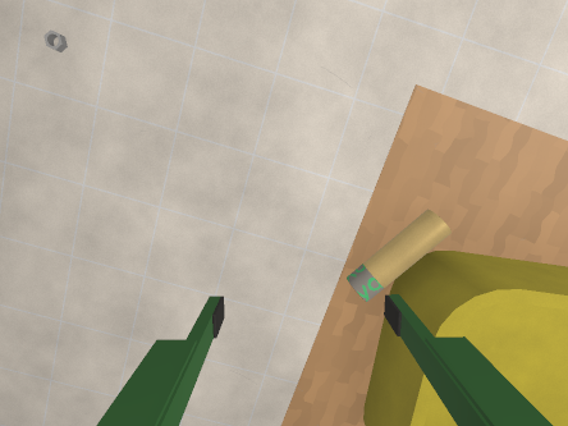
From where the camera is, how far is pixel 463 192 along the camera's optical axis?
0.21 m

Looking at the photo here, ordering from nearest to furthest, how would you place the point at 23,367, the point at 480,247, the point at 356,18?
the point at 356,18 < the point at 480,247 < the point at 23,367

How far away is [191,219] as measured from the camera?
21.4 cm

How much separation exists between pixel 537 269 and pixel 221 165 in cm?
21.4

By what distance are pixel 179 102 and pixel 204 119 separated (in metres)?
0.02

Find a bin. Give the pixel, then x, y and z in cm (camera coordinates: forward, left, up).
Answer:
(517, 344), at (22.4, -17.1, -9.7)

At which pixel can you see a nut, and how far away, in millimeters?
(50,41), 194 millimeters

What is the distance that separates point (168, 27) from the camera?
194 mm

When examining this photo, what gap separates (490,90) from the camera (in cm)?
19.8

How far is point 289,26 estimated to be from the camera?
0.634ft

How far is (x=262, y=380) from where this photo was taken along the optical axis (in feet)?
0.77

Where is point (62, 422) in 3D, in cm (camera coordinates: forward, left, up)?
(24.3, 17.5, -16.6)

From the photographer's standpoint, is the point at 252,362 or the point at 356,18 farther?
the point at 252,362

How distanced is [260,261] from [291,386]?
10.3cm

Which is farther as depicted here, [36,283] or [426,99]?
[36,283]

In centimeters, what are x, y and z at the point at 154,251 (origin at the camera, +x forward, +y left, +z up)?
(21.8, 9.1, -2.7)

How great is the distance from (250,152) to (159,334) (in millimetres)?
148

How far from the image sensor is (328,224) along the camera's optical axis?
214mm

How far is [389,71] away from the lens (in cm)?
19.7

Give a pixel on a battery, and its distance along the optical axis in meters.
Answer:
(398, 255), 0.196 meters
